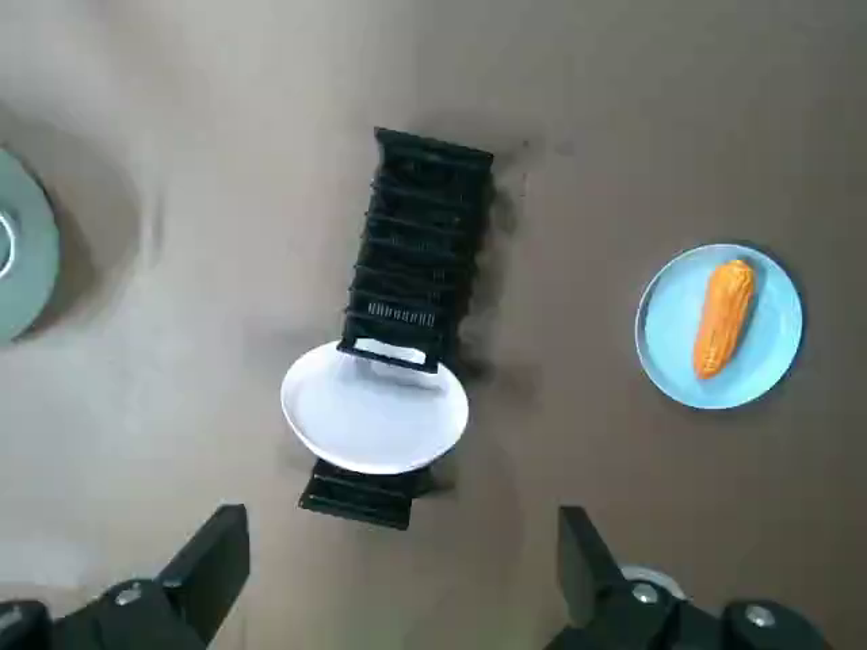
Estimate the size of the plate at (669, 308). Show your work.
Actual span ≈ 18.3 cm
Edges: (636, 326), (802, 326)
Span in pixels = 802 - 636 = 166 px
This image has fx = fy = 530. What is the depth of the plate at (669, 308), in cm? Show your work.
Depth = focal length × actual span / span in pixels = 530 × 18.3 / 166 = 58.4 cm
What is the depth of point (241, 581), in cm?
13.3
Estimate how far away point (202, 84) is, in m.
0.575
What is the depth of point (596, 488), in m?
0.623
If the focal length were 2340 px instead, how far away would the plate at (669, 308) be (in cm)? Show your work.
Depth = focal length × actual span / span in pixels = 2340 × 18.3 / 166 = 258.0 cm
